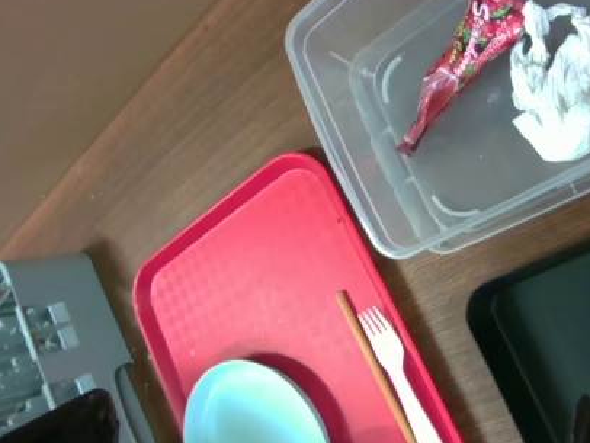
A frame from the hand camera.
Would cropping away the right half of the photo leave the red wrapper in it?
No.
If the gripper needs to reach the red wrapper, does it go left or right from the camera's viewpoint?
Right.
